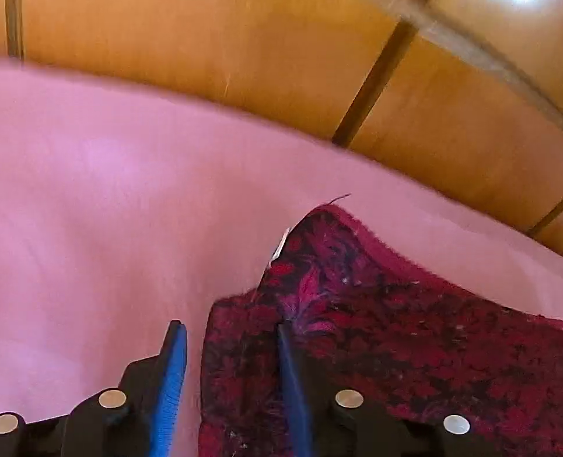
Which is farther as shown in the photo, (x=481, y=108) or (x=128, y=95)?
(x=481, y=108)

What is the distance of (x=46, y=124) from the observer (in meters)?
0.20

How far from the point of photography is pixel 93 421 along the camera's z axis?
6.3 cm

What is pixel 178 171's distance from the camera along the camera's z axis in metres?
0.22

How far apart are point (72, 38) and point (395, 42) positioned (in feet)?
0.99

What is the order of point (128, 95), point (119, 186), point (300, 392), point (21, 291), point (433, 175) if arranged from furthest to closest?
1. point (433, 175)
2. point (128, 95)
3. point (119, 186)
4. point (21, 291)
5. point (300, 392)

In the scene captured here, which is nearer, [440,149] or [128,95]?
[128,95]

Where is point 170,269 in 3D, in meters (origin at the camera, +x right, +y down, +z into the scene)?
(-0.056, 0.020, 0.175)

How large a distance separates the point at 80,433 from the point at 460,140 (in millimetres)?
405

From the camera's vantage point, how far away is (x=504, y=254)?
1.112 feet

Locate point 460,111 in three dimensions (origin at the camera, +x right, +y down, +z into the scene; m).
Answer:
(0.189, -0.120, 0.327)

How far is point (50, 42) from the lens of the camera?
0.27m

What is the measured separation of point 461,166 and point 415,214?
130mm

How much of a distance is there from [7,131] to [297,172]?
21.6cm

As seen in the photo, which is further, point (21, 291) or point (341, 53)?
point (341, 53)

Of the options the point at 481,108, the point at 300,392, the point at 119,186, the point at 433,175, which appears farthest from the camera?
the point at 433,175

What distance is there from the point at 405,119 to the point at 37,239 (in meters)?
0.34

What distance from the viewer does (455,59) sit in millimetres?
283

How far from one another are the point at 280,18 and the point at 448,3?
0.495ft

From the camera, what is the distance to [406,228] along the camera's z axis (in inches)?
11.36

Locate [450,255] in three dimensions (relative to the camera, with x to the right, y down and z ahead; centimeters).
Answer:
(14.9, 2.2, 29.1)

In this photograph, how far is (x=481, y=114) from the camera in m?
0.33

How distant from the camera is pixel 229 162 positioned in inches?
9.61
